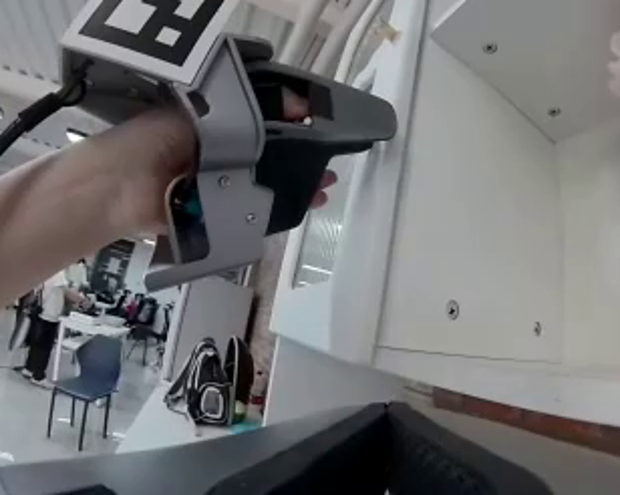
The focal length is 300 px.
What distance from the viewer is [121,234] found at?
159mm

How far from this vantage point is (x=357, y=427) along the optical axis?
3.45 inches

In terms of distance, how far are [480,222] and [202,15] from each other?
0.246 m

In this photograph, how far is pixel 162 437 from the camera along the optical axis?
3.503 feet

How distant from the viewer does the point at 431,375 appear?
5.52 inches

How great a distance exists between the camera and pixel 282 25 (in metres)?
1.655

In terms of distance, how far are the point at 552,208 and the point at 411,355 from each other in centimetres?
29.0

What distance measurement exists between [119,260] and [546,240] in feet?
17.153

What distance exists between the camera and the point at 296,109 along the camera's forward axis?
167mm

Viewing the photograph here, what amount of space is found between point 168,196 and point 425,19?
0.319 meters

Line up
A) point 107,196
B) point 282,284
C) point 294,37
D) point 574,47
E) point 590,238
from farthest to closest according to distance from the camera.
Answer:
point 294,37 > point 282,284 > point 590,238 > point 574,47 > point 107,196

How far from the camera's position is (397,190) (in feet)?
0.696

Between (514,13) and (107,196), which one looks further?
(514,13)

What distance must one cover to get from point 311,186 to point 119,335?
10.304ft

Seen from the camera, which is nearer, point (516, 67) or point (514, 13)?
point (514, 13)

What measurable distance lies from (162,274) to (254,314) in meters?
2.491

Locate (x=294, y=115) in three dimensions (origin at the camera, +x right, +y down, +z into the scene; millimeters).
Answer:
(-10, -74, 168)

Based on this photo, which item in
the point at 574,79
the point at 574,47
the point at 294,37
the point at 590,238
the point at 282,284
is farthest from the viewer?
the point at 294,37

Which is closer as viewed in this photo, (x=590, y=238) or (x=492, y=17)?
(x=492, y=17)

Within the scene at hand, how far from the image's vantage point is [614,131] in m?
0.238

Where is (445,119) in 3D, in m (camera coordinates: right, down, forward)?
(0.118, -0.118, 0.245)

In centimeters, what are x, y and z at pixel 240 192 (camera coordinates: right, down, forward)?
(-3.5, -2.8, 15.5)

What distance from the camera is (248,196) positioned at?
158mm
